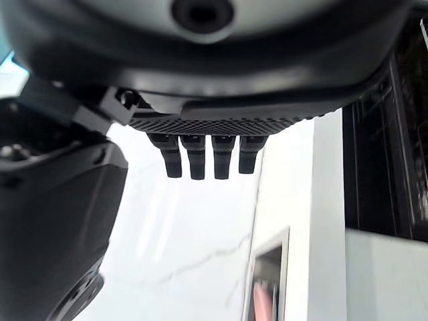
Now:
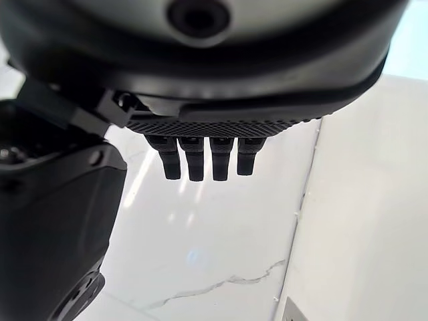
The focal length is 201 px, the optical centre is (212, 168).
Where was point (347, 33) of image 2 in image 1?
on the gripper
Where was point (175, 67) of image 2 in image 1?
on the gripper
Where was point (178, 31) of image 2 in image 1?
on the gripper
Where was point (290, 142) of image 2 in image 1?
hidden
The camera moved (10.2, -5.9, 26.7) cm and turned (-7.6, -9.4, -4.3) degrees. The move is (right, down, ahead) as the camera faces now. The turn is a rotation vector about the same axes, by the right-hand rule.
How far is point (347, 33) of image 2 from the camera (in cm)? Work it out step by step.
Same point in image 1: it moves with the camera, so can't triangulate
Estimated depth ≈ 4.4 cm
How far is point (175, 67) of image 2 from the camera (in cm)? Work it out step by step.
Same point in image 1: it moves with the camera, so can't triangulate
Estimated depth ≈ 5.1 cm
